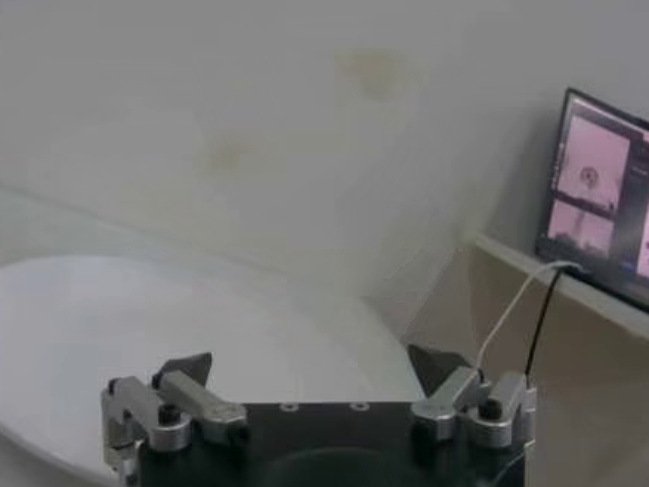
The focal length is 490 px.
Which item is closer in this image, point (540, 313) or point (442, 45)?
point (540, 313)

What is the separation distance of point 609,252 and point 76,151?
0.772m

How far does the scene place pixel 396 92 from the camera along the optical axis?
720 mm

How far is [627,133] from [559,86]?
0.412 feet

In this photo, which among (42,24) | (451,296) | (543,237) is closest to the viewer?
(42,24)

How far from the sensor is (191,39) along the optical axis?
64.1cm

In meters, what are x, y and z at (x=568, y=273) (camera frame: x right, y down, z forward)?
(0.292, 0.036, 0.604)

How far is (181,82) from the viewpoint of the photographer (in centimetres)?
64.9

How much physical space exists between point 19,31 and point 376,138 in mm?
498

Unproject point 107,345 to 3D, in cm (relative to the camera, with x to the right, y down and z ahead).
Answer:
(-16.4, 7.7, 35.6)

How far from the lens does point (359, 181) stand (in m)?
0.736

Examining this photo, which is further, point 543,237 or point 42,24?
point 543,237

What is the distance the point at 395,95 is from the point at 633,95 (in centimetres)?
39.8

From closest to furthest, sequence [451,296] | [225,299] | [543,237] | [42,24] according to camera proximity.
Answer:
[225,299] < [42,24] < [543,237] < [451,296]

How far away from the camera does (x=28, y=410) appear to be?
0.834 feet

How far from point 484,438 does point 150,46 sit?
643 mm

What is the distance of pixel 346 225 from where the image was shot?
74.5 centimetres

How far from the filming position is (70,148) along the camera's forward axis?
633 mm

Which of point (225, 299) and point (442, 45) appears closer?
point (225, 299)

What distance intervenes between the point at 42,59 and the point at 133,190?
201 mm

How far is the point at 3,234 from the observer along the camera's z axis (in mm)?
486

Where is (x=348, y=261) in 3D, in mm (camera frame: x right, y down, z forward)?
(35, 27, 757)

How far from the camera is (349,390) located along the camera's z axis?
43.8 centimetres
